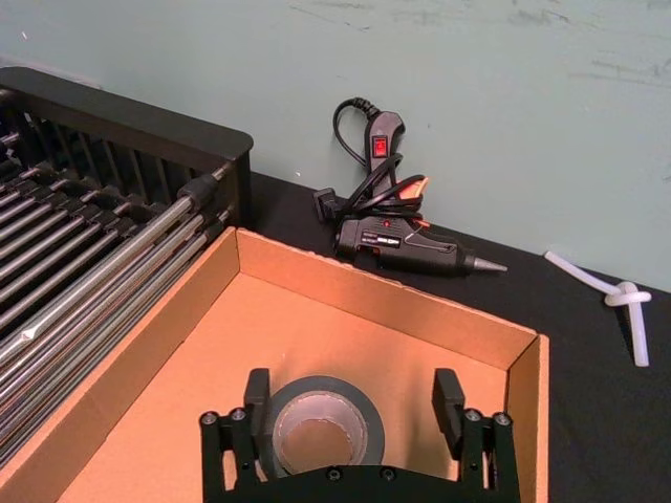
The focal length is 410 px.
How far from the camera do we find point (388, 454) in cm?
21.2

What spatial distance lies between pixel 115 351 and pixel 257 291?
103mm

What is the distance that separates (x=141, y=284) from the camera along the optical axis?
21.5 cm

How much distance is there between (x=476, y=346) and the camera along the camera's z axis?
0.818 ft

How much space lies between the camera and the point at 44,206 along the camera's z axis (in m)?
0.308

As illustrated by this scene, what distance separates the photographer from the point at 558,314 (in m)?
0.291

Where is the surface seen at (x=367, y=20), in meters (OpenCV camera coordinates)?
(0.019, -0.156, 0.269)

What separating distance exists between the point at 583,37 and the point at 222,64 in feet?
0.835

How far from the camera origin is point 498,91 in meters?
0.266

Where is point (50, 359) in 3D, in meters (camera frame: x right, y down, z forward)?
(-0.119, 0.042, 0.169)

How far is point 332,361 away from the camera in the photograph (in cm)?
24.8

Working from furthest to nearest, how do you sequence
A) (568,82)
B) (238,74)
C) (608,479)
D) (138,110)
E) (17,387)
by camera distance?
(238,74)
(138,110)
(568,82)
(608,479)
(17,387)

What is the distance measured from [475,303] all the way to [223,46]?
10.78 inches

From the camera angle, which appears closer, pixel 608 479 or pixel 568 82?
pixel 608 479

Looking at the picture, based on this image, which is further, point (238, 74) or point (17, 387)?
point (238, 74)

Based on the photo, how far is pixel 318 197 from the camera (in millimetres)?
330

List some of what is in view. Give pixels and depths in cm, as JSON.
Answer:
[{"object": "brown box", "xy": [356, 288], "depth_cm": 25.8}, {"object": "silver tape", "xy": [316, 430], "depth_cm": 21.7}]
